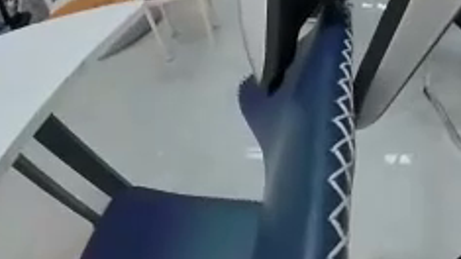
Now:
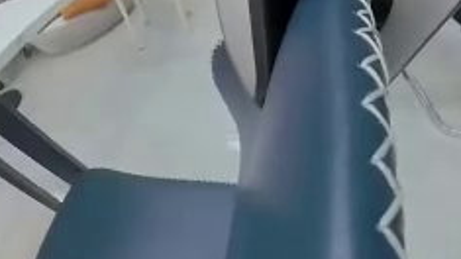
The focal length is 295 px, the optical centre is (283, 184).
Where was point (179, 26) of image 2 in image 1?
[205, 40]
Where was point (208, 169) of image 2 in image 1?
[236, 186]
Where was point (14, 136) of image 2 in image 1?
[56, 147]
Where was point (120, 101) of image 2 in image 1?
[149, 112]
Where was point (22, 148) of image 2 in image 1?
[63, 158]
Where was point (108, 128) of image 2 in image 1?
[137, 139]
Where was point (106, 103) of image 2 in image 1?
[135, 113]
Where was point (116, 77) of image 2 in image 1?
[144, 88]
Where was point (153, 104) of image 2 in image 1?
[182, 117]
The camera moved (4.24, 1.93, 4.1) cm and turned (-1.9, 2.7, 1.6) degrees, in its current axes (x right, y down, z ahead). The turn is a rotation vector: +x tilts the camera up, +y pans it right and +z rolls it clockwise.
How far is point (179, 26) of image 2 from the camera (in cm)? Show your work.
Same point in image 1: (205, 40)
Lens distortion: too large to triangulate
Depth by eye ≈ 169.8 cm
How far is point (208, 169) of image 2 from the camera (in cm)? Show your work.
Same point in image 1: (236, 186)
Lens distortion: small
Without the rotation = (236, 186) rotated by (1.9, -2.7, -1.6) degrees = (222, 178)
Shift in x = 222 − 208 = 14 px
Pixels from centre = 222 − 283 = -61 px
Depth = (focal length × move right − pixels from centre × move ahead) / shift = (295 × 4.24 − (-61) × 4.1) / 14 = (1250.8 − (-250.1)) / 14 = 1500.9 / 14 = 107.2 cm
